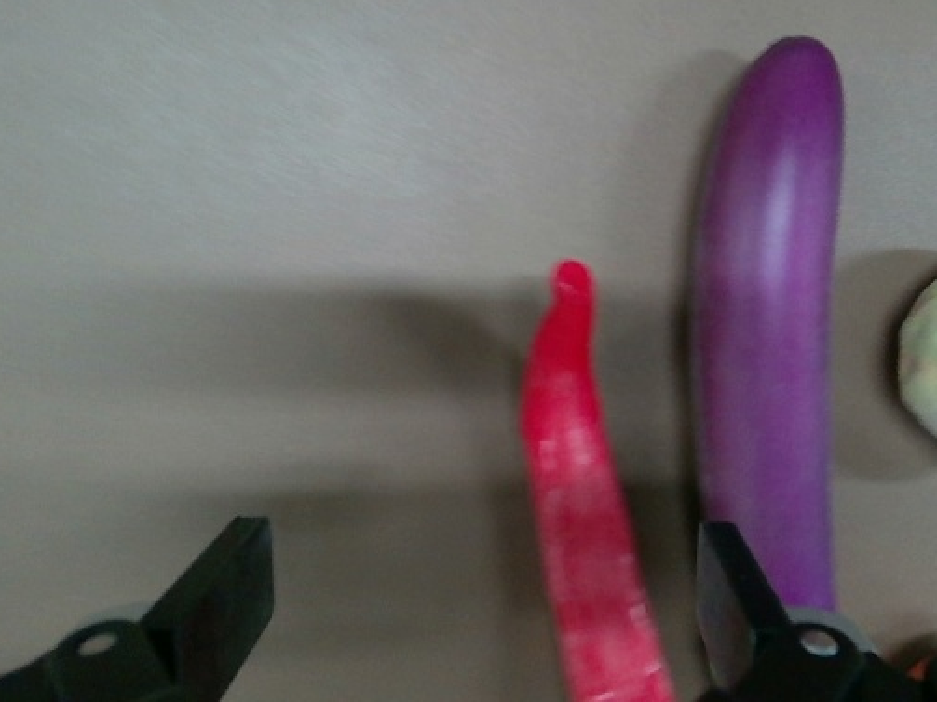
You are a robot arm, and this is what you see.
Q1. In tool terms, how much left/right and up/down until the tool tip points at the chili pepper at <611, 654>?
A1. 1.3 in right; 2.1 in down

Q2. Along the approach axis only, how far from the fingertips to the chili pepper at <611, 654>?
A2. 1.4 in

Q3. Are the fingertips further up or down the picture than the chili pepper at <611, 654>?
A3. up

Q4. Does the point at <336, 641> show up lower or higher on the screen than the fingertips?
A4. lower

